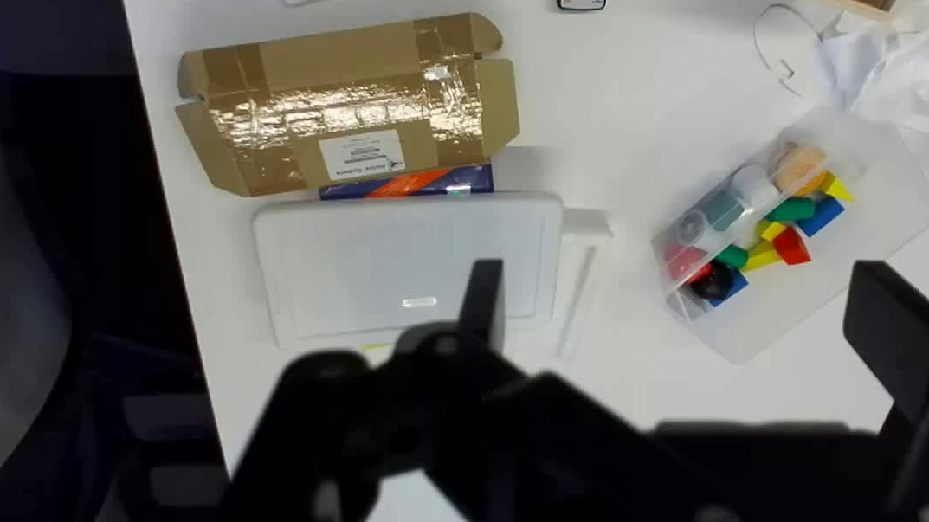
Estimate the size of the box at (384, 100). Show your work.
Real span ≈ 31.3 cm
Endpoints: (184, 129), (513, 83)
Apparent span = √((513 − 184)² + (129 − 83)²) = 332 px
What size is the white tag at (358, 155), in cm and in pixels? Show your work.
Real span ≈ 7.8 cm
Endpoints: (325, 161), (402, 149)
Apparent span = √((402 − 325)² + (161 − 149)²) = 78 px
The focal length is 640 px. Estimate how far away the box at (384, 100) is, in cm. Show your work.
Distance from the camera = focal length × real span / apparent span = 640 × 31.3 / 332 = 60.3 cm
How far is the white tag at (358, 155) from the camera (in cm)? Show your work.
Distance from the camera = focal length × real span / apparent span = 640 × 7.8 / 78 = 64.0 cm
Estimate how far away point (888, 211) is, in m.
0.91
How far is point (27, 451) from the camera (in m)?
0.83
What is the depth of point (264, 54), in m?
0.58
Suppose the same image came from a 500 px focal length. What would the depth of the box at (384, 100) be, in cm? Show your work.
Distance from the camera = focal length × real span / apparent span = 500 × 31.3 / 332 = 47.1 cm
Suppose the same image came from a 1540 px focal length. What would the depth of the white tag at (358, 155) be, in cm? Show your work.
Distance from the camera = focal length × real span / apparent span = 1540 × 7.8 / 78 = 154.0 cm
